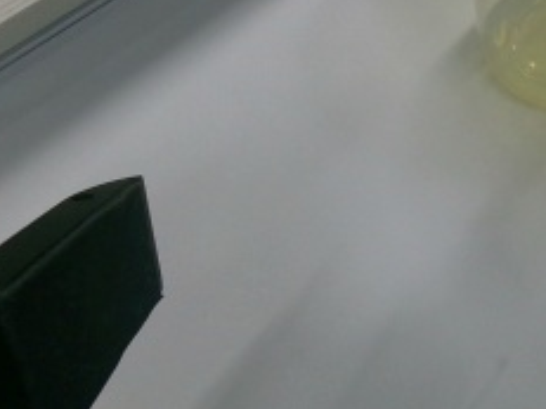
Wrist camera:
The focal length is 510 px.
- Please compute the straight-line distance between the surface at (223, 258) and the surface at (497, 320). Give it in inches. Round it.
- 3 in
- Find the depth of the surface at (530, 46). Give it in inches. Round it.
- 7 in
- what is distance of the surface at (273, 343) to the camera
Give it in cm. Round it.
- 13 cm
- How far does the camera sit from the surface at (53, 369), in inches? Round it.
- 3 in
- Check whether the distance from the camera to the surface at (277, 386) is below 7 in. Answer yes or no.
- yes
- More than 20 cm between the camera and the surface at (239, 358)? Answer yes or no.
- no
